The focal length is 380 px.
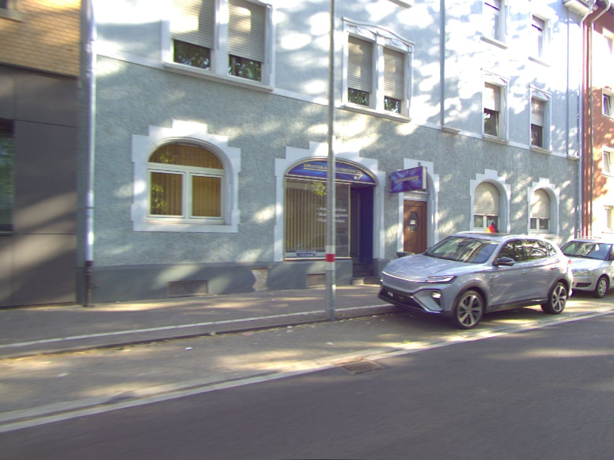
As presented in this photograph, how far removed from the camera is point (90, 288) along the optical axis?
7757mm

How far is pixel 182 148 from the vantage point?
940 centimetres

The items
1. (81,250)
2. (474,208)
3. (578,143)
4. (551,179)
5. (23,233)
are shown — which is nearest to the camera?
(23,233)

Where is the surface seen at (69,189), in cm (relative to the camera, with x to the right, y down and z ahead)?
(-456, -74, 750)

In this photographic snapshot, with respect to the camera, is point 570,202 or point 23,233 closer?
point 23,233

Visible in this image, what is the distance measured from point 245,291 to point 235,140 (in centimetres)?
349

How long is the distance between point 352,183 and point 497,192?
653 cm

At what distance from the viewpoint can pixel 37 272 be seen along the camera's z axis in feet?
23.8

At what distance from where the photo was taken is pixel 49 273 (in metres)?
7.33

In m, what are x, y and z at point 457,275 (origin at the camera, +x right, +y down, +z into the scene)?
(2.57, 0.75, 6.31)

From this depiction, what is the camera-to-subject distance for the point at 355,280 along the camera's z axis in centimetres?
1069

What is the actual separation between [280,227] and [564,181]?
13.9 metres

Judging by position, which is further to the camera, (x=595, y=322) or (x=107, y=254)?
(x=107, y=254)

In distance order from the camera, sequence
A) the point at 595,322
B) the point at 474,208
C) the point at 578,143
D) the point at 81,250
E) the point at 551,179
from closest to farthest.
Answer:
the point at 595,322 → the point at 81,250 → the point at 474,208 → the point at 551,179 → the point at 578,143

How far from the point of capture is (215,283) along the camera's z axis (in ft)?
29.1

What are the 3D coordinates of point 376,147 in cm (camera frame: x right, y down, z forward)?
(210, -239, 1125)

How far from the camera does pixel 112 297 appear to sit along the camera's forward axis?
26.0ft

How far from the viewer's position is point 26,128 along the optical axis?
719 cm

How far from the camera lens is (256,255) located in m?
9.44

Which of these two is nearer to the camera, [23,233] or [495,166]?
[23,233]

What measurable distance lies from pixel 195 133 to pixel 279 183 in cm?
229

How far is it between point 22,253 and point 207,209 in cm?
380

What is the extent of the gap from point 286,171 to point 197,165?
2180mm
